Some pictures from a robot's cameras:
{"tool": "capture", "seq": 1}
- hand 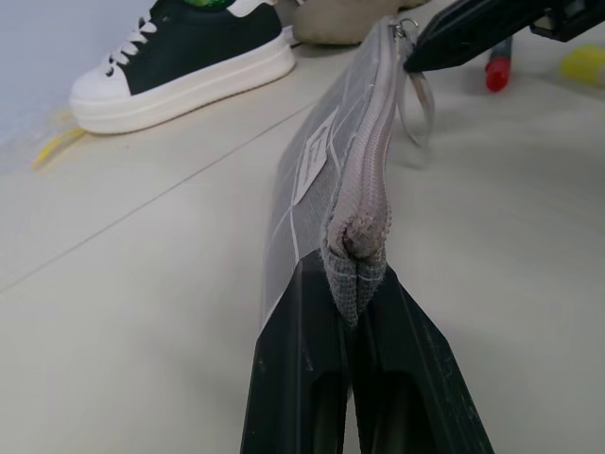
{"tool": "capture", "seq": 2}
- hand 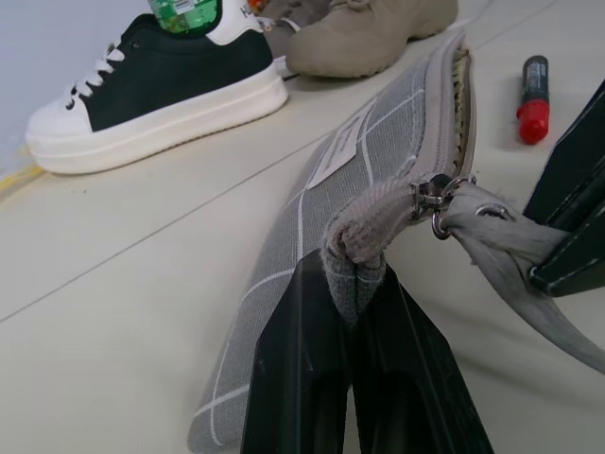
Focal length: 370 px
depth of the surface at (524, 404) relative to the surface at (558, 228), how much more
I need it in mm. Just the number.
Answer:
45
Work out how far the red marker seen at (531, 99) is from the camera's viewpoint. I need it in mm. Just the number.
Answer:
243
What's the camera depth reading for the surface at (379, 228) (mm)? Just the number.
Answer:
65
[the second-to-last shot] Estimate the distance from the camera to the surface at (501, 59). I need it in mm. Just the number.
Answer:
298
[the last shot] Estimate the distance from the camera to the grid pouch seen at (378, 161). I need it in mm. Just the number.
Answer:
126
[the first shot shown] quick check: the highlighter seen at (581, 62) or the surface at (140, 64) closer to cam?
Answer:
highlighter seen at (581, 62)
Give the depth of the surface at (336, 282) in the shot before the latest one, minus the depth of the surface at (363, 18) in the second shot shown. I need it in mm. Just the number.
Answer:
-299
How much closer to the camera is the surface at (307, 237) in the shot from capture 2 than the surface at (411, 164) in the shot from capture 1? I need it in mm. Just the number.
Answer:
109
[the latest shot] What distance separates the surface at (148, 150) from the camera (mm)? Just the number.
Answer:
348
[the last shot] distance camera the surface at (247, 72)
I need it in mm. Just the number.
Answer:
343
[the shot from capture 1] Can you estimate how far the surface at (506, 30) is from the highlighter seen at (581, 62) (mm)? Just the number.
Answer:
129
